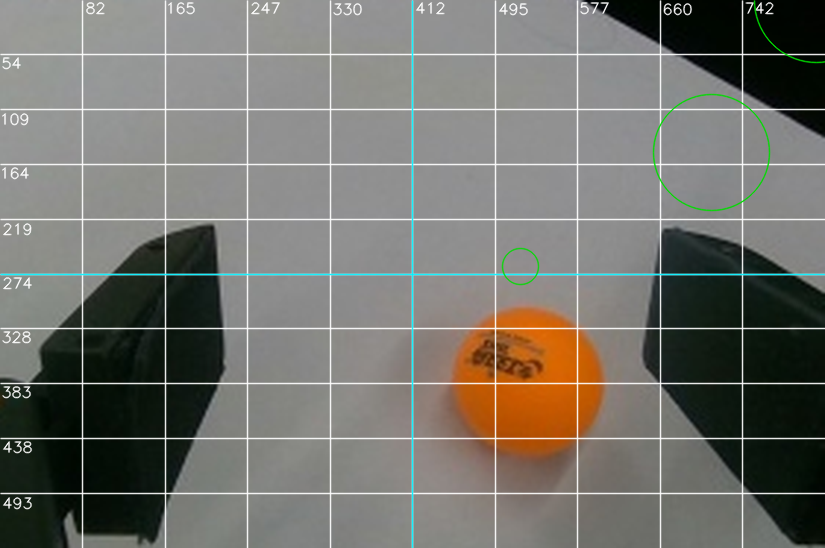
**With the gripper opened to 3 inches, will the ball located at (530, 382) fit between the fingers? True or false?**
true

